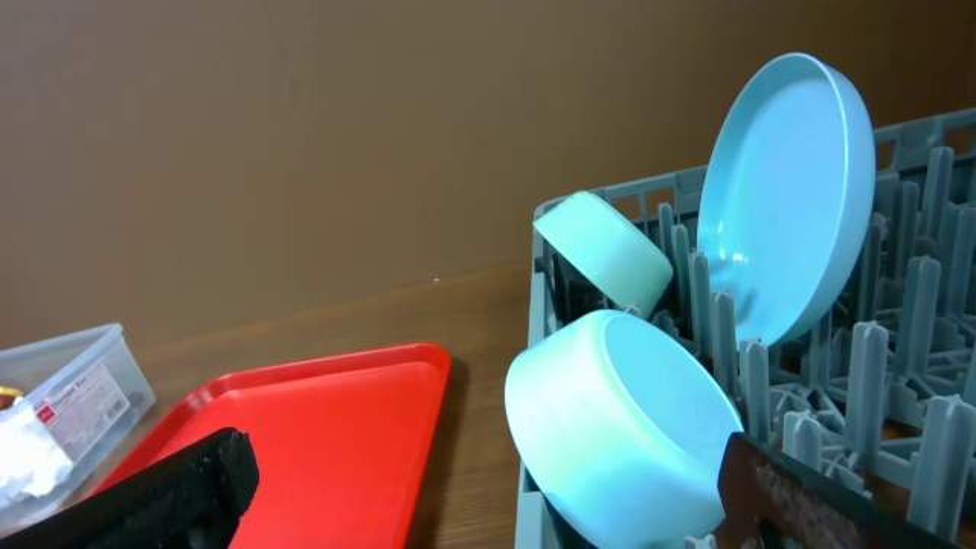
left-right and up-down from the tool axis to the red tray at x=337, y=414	Left: 5.1 inches, then down: 8.7 inches
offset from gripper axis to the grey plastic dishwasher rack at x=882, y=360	Right: 7.3 inches, then down: 2.4 inches
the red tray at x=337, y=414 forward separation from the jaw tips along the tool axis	10.7 inches
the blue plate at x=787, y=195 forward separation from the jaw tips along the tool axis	9.7 inches
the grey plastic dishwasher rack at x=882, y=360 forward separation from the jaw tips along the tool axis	4.8 inches
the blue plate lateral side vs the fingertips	Right
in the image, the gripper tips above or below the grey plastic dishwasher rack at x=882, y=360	Below
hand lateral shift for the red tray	Left: 5.1 inches
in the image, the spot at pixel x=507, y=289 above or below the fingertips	Above
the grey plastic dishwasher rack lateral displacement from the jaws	Right: 7.3 inches
